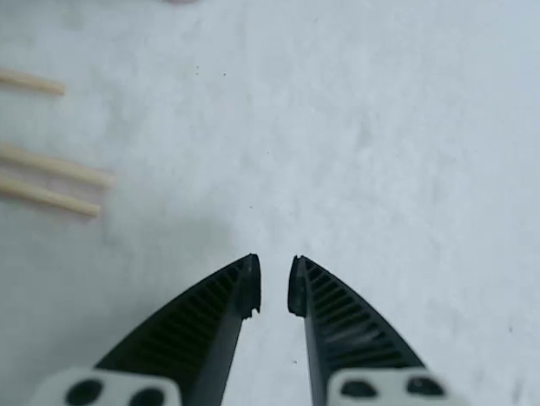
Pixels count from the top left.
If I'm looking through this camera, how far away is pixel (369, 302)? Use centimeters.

Depth: 16.1 cm.

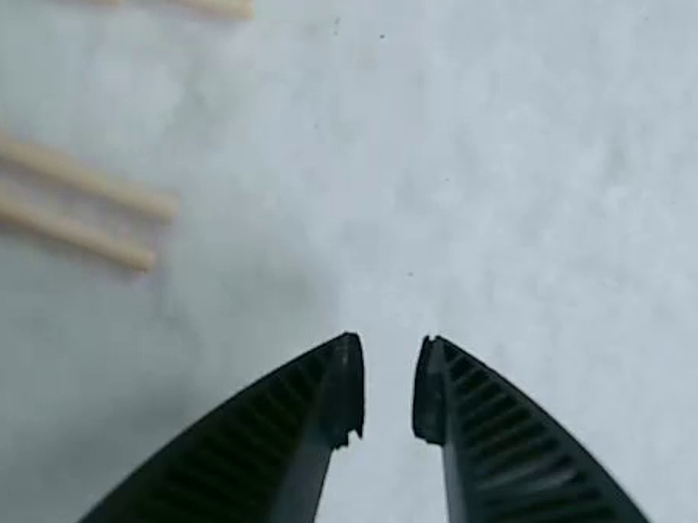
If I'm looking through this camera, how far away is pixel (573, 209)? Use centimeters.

Depth: 16.7 cm.

